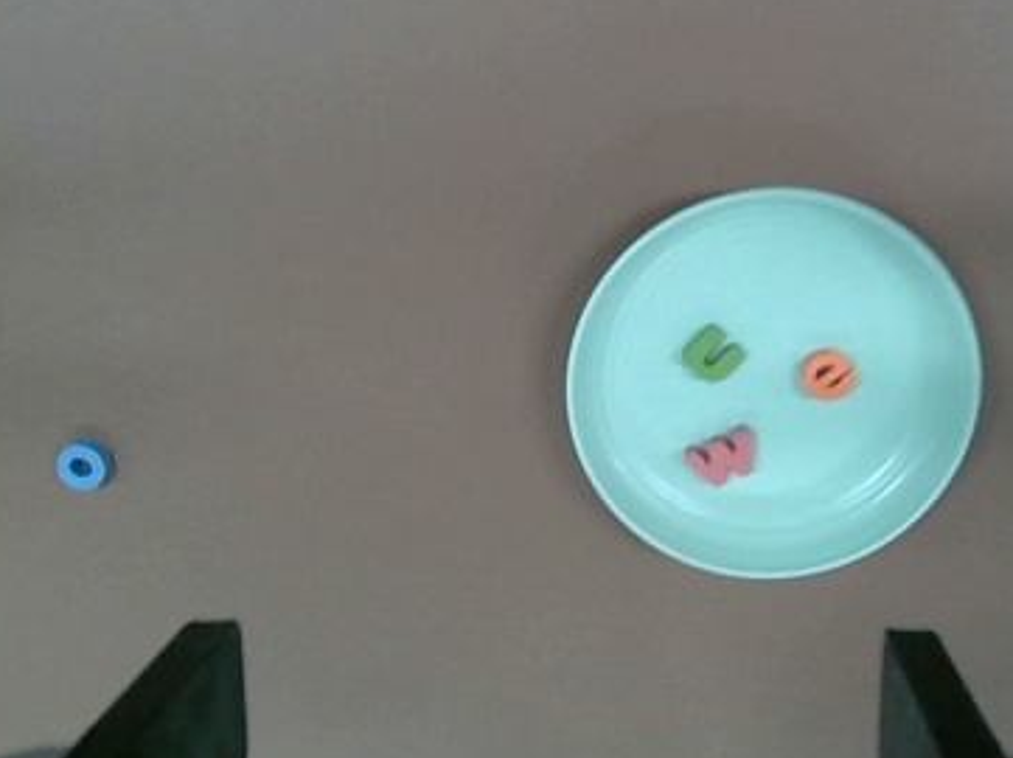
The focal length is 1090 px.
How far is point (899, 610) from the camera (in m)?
0.575
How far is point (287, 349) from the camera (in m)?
0.543
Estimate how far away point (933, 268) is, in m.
0.501
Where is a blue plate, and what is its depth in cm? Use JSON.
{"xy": [795, 273], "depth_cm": 52.4}
